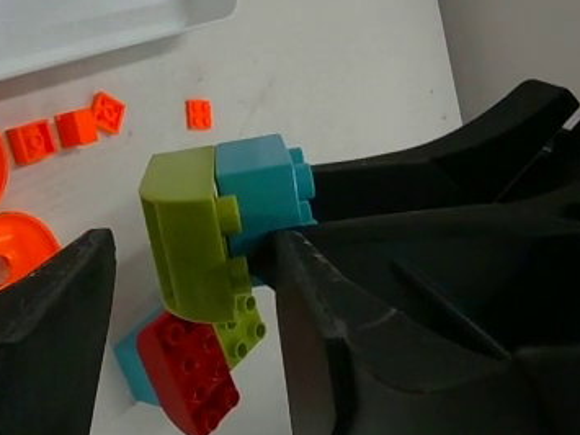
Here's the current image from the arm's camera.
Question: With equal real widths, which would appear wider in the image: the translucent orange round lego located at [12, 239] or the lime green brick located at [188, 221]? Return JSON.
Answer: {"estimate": "the lime green brick"}

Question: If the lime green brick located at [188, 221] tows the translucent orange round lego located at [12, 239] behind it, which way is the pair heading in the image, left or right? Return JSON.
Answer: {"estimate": "right"}

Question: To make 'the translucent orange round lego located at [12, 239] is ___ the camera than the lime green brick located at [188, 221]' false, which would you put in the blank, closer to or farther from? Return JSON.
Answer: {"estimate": "closer to"}

